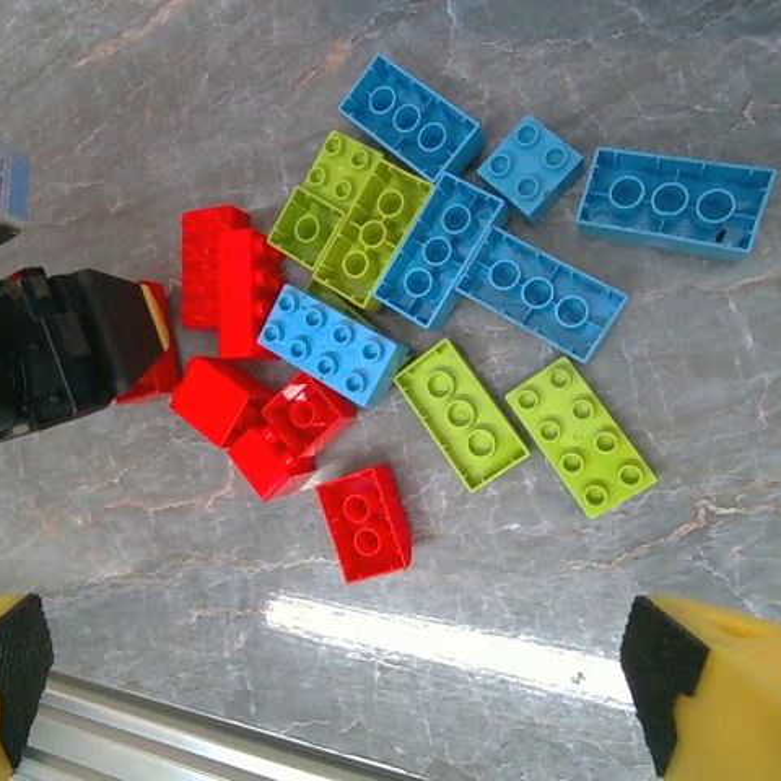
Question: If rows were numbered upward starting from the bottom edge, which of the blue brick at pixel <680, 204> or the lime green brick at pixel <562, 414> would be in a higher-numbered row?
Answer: The blue brick.

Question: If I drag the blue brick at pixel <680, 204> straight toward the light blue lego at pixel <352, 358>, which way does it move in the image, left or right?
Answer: Left.

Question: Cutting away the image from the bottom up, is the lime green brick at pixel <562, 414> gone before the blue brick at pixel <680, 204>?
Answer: Yes.

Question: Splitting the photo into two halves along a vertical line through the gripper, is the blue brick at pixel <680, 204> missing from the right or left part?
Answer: Left.

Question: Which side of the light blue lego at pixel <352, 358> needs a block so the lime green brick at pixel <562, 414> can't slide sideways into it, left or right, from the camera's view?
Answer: Right.

